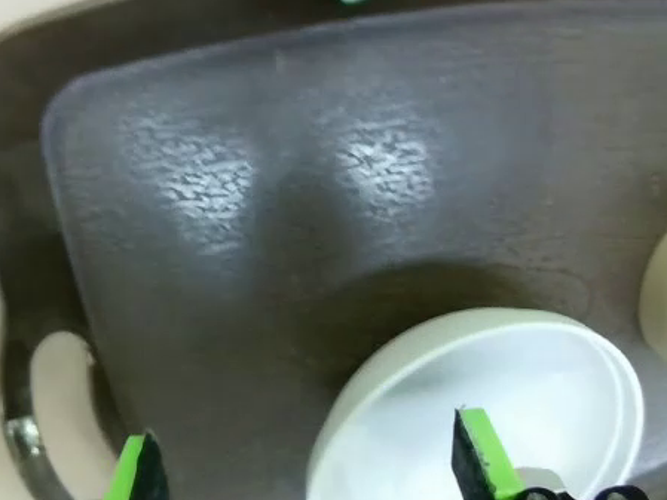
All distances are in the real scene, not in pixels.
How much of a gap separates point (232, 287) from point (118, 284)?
1.56 inches

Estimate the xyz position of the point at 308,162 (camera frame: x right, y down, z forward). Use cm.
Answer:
(-0.8, -2.8, 17.0)

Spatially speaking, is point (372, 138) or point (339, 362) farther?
point (339, 362)

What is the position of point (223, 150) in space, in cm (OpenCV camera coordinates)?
(-3.4, -3.1, 16.5)

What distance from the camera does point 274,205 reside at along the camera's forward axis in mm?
172

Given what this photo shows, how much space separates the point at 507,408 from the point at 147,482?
122 millimetres

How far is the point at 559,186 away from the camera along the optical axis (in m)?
0.183

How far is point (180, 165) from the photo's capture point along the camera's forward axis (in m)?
0.165

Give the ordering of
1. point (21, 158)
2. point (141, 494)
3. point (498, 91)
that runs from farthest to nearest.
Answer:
point (498, 91) → point (21, 158) → point (141, 494)

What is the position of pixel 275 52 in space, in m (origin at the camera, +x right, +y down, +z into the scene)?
(-0.017, -0.062, 0.160)

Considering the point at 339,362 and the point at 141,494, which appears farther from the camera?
the point at 339,362

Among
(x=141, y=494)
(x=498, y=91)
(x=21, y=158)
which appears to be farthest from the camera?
(x=498, y=91)

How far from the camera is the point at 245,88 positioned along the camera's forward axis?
0.162m

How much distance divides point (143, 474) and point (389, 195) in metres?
0.113

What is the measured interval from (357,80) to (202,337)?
0.101 m

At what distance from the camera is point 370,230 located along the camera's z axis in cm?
17.8

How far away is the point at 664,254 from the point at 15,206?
0.785 ft

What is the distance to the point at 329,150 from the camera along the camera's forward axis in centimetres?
17.0

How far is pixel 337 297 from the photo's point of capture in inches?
7.22

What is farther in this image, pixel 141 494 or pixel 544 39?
pixel 544 39

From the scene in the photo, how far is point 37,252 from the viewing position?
0.157 m

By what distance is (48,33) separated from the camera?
0.422ft

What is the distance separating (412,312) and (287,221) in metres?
0.055
